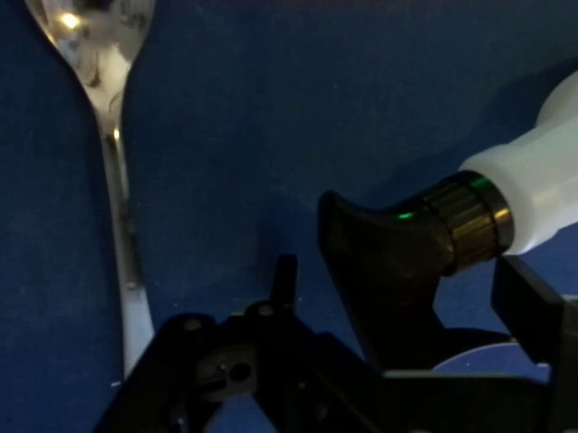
Distance from camera to the spoon at pixel [120, 199]: does it exceed 21 centimeters? It may not be in the frame, in which case answer unknown. -> No
How far from the camera would you say the spot at pixel [290, 235] is? A rough figure will do. -> Around 16 centimeters
